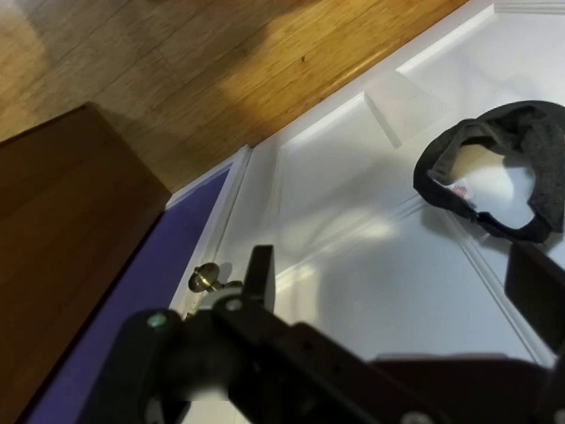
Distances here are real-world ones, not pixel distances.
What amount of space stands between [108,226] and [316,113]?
707 millimetres

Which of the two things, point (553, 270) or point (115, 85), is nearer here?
point (553, 270)

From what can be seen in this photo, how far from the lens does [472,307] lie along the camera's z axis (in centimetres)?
37.4

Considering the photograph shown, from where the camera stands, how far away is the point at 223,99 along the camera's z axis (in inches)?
59.55

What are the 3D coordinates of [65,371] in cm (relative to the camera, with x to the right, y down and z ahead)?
(-40.5, 30.0, 83.7)

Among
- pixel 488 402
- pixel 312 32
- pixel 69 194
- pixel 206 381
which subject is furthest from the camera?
pixel 312 32

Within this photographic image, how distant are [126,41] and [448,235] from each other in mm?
1321

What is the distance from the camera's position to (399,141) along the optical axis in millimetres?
760

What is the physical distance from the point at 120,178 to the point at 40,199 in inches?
14.27

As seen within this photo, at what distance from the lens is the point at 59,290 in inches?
38.11

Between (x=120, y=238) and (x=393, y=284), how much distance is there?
3.166 ft

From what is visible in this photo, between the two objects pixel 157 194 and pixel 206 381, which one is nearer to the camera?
pixel 206 381

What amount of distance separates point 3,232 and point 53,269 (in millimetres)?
122

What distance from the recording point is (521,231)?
1.231 ft

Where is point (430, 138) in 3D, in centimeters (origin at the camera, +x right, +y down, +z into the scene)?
(23.8, -11.9, 68.2)

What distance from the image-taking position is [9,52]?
1.472m

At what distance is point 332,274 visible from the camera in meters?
0.572

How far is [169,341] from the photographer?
0.337 ft

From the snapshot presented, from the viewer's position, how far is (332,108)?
4.306ft

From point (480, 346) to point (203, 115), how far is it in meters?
1.354

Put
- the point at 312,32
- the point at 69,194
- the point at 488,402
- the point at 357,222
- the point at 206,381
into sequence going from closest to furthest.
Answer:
the point at 488,402 < the point at 206,381 < the point at 357,222 < the point at 69,194 < the point at 312,32

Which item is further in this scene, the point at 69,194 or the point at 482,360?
the point at 69,194

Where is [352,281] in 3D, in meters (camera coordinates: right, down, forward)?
(0.086, 0.085, 0.528)
